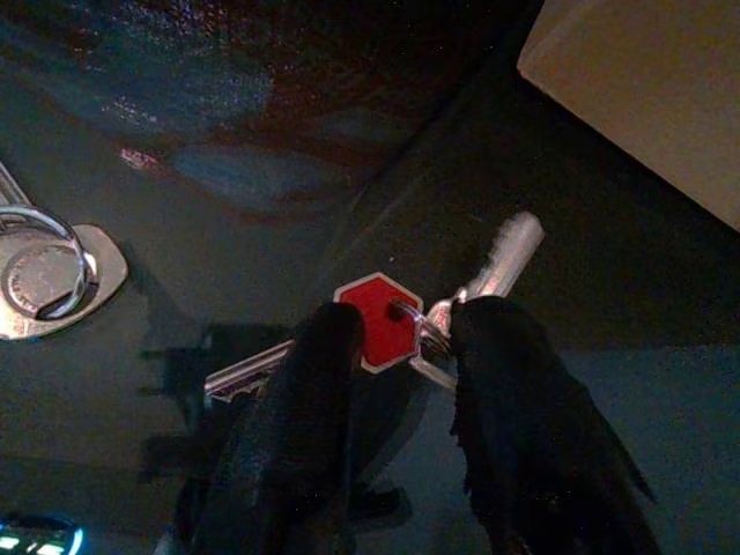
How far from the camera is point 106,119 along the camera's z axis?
119 millimetres

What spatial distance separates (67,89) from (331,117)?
0.222 feet

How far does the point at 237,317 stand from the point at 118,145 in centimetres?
5.3

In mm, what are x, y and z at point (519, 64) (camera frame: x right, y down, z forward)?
(46, -65, 144)

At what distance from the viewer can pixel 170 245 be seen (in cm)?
11.6

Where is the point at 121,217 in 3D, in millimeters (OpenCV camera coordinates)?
(-61, -14, 115)

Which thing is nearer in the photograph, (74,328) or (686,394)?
(74,328)

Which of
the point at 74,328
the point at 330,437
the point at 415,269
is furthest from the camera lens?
the point at 415,269

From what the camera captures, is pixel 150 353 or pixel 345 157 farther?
pixel 345 157

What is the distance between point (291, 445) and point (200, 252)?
0.07 metres

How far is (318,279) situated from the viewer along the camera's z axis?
0.12m

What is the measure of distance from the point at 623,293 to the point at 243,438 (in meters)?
0.13

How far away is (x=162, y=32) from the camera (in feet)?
0.42

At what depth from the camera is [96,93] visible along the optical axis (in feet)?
0.39

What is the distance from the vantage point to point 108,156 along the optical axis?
11.7 cm

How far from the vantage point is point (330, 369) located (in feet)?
0.25

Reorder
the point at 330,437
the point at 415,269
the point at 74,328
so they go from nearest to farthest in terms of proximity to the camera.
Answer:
the point at 330,437
the point at 74,328
the point at 415,269

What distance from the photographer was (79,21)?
122mm

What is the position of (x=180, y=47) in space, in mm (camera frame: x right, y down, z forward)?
(-52, -62, 128)

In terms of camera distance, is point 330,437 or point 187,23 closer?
point 330,437

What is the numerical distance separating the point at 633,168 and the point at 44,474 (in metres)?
0.19

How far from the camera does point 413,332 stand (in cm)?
11.9

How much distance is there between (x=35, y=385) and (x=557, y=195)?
0.495 ft
